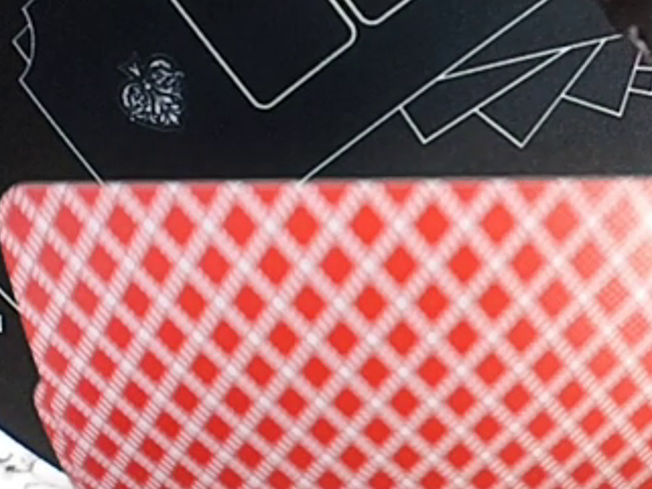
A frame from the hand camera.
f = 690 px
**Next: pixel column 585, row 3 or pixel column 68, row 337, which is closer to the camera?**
pixel column 68, row 337

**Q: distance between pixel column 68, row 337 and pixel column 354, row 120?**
14cm

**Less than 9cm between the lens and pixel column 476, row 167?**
no

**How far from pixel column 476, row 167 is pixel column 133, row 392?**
14cm

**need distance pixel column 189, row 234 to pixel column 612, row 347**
3cm

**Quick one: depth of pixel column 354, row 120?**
18cm

